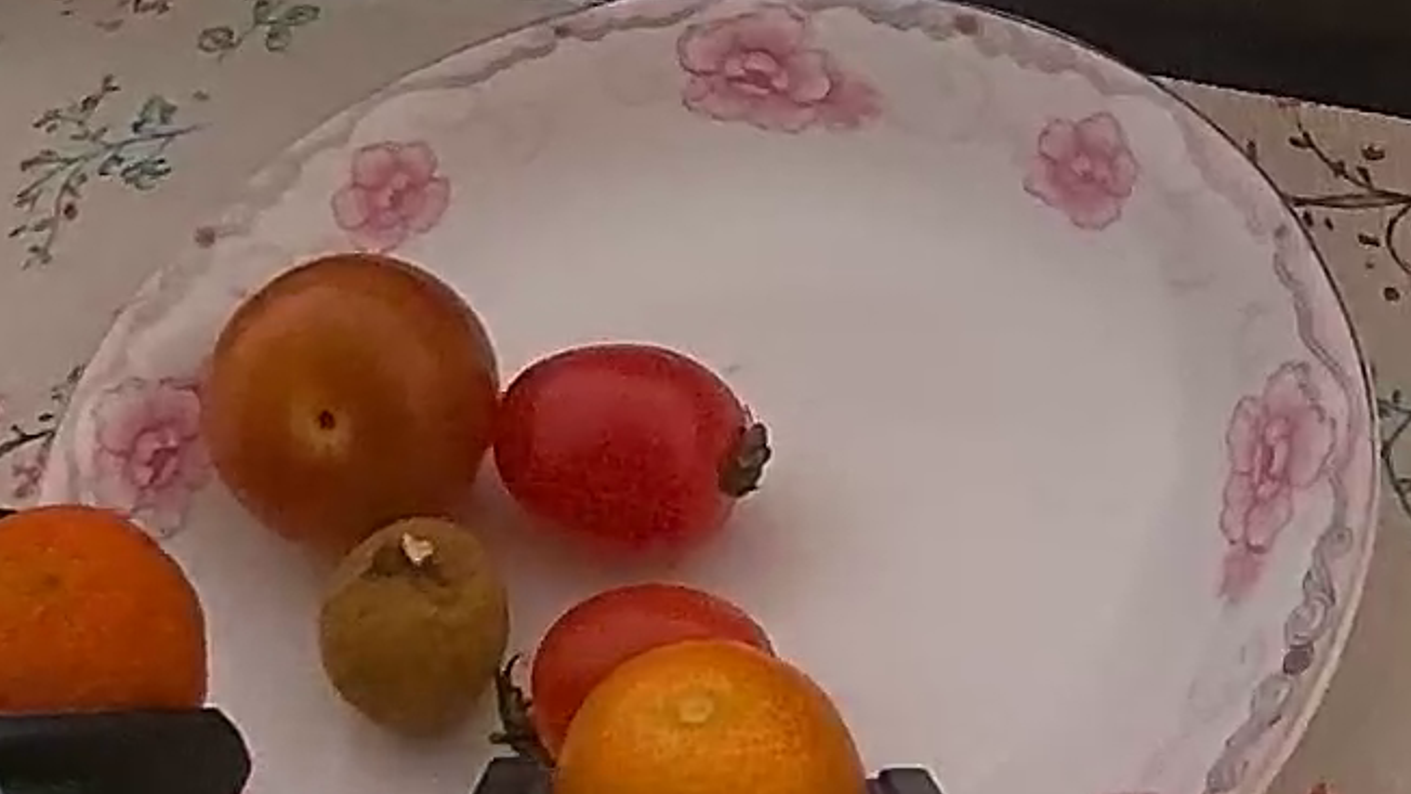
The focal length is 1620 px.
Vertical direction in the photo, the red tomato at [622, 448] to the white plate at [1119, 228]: up.
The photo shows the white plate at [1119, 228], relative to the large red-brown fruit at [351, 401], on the right.
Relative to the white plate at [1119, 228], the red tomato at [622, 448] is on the left in the image.
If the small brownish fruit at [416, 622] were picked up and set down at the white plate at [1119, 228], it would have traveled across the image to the right.
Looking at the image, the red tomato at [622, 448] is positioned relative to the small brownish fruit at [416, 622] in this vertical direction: up.
